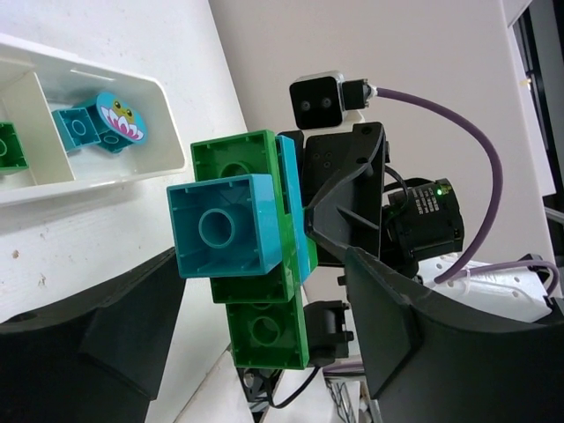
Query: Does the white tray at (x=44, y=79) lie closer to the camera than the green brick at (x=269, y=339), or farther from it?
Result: Farther.
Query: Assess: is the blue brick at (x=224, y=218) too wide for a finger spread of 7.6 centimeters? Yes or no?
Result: No.
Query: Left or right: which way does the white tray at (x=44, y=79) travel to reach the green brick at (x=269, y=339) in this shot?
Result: Right.
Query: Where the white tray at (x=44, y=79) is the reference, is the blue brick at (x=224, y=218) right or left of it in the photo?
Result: Right.
